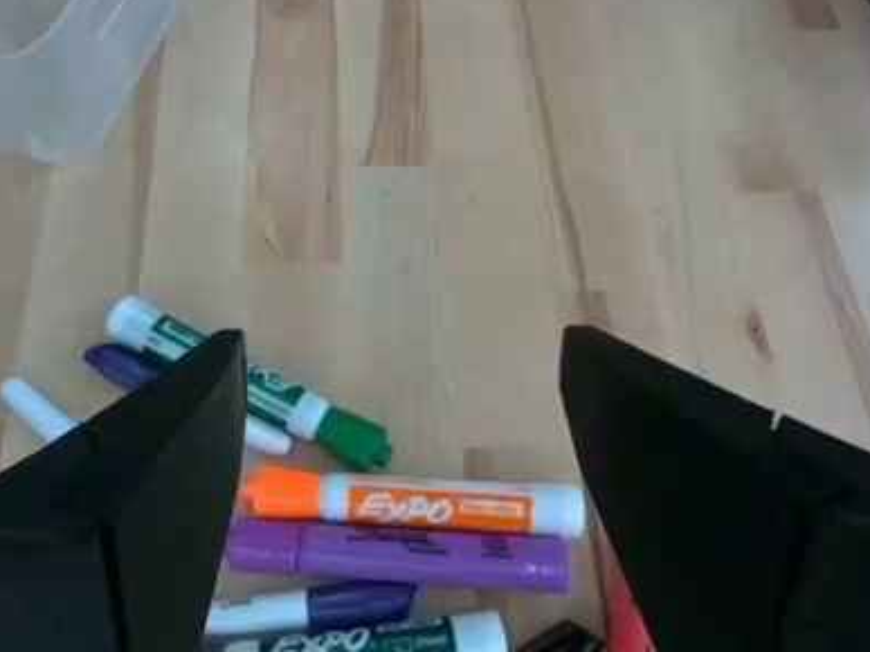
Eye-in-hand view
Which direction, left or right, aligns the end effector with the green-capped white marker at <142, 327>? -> Left
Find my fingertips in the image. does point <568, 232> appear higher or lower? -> Higher
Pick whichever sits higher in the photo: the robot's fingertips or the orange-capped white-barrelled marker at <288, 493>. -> The robot's fingertips
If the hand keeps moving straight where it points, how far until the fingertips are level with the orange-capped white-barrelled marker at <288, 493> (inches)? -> 4.5 in
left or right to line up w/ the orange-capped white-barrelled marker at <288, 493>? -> Left
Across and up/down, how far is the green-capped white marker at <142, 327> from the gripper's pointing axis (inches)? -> 3.6 in left / 3.0 in down
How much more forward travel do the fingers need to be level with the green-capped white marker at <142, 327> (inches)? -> 6.2 in
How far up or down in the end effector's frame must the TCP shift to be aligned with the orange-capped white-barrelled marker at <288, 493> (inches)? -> 4.6 in down
